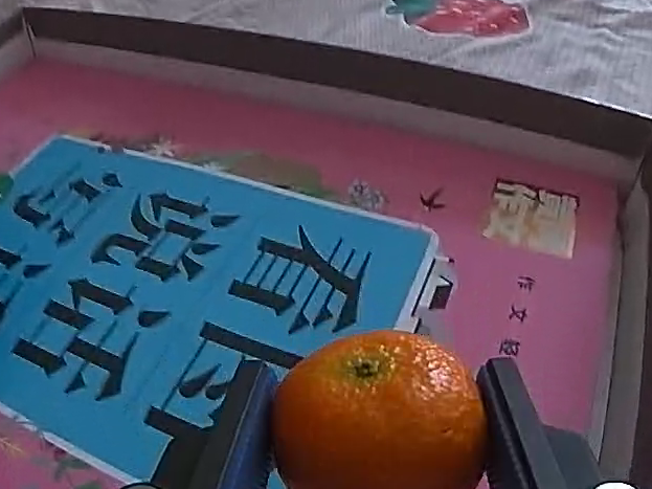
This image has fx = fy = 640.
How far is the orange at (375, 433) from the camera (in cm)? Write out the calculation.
Physical span: about 3.6 cm
Endpoints: (274, 450), (484, 415)
Span in pixels = sqrt((484 - 274)^2 + (450 - 415)^2) = 213 px
Distance from the camera = focal length * physical span / span in pixels = 640 * 3.6 / 213 = 10.8 cm
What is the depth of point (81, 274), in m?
0.19
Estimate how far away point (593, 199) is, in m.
0.22
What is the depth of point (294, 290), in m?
0.19
